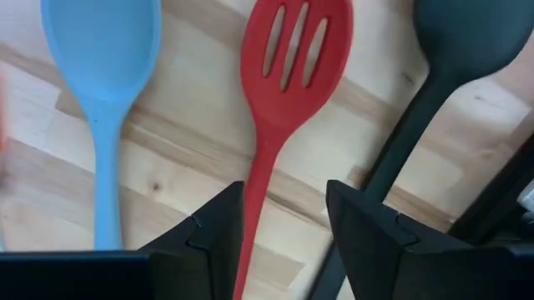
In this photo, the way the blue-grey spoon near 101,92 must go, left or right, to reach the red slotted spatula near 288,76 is right.
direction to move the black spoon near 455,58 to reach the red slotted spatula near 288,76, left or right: left
